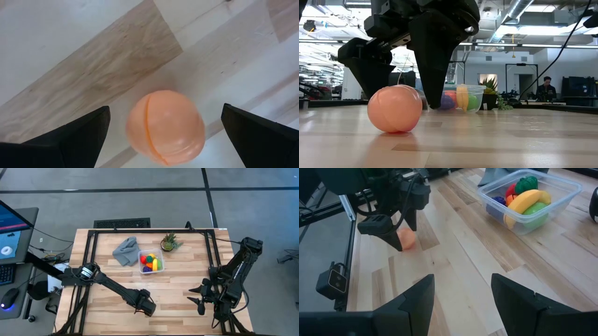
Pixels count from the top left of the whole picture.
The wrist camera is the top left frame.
> Which sits in front relative to the camera, the peach toy fruit seen at (x=166, y=126) or the point at (x=248, y=69)?
A: the peach toy fruit seen at (x=166, y=126) B: the point at (x=248, y=69)
A
> Which sits in front relative to the camera, the point at (x=190, y=56) or the point at (x=153, y=115)?
A: the point at (x=153, y=115) B: the point at (x=190, y=56)
A
> How much distance separates the camera from the point at (x=139, y=17)?
A: 10.7 in B: 6.7 in C: 4.2 in
C
